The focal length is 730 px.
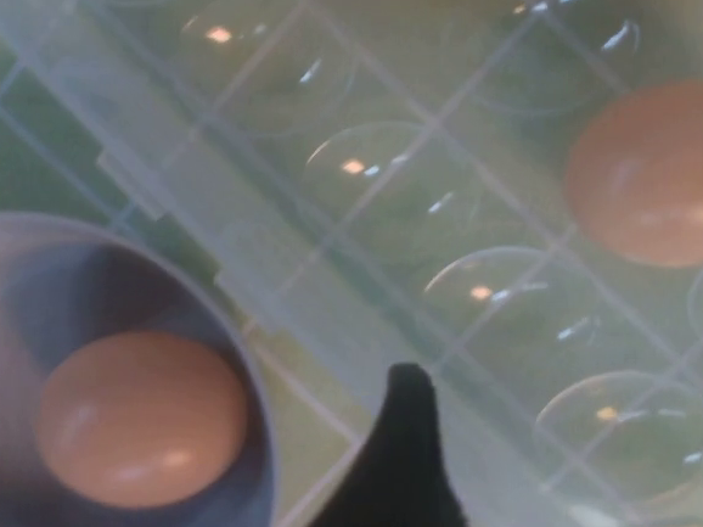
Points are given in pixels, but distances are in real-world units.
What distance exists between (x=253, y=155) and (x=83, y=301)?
6.5 centimetres

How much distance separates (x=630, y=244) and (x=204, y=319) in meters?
0.11

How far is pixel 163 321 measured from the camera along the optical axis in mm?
209

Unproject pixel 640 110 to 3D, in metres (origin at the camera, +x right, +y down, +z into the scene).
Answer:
(0.067, -0.036, 0.175)

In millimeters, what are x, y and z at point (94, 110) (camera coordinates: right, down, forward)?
(-73, -43, 210)

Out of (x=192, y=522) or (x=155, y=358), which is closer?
(x=155, y=358)

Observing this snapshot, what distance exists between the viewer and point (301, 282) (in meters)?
0.21

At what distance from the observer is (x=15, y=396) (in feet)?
0.71

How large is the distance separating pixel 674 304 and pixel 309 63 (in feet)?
0.40

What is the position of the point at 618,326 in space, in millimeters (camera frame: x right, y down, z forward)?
(75, 18, 209)

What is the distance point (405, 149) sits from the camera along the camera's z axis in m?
0.20

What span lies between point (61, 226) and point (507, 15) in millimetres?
132

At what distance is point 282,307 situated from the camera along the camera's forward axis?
21.4 centimetres

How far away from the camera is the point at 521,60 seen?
199mm

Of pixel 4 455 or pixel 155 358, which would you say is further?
pixel 4 455

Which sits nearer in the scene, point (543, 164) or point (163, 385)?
point (163, 385)

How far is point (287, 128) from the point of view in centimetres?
20.6

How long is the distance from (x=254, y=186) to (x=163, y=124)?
3.1cm

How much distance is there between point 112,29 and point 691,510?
8.49 inches

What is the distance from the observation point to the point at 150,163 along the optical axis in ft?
0.69

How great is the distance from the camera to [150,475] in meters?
0.18
